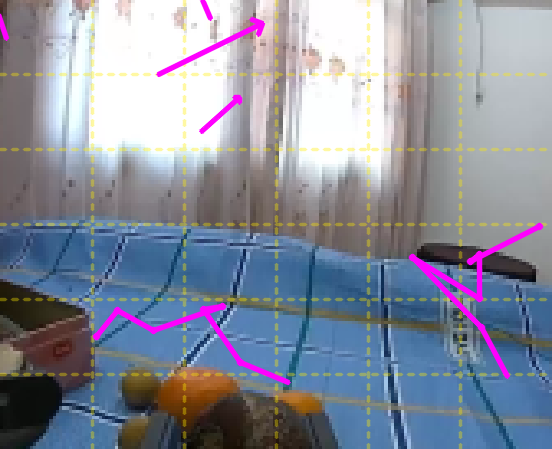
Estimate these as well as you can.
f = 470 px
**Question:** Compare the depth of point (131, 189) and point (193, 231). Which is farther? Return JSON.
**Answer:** {"estimate": "point (131, 189)"}

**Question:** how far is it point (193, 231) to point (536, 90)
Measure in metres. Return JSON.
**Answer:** {"estimate_m": 2.36}

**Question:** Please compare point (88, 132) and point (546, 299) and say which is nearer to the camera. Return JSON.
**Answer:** {"estimate": "point (546, 299)"}

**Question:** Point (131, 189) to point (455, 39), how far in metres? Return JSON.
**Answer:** {"estimate_m": 2.10}

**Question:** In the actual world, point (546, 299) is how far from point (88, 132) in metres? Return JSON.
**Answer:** {"estimate_m": 1.17}

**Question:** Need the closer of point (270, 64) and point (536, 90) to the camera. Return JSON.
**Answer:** {"estimate": "point (270, 64)"}

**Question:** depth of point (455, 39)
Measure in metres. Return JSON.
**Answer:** {"estimate_m": 2.46}

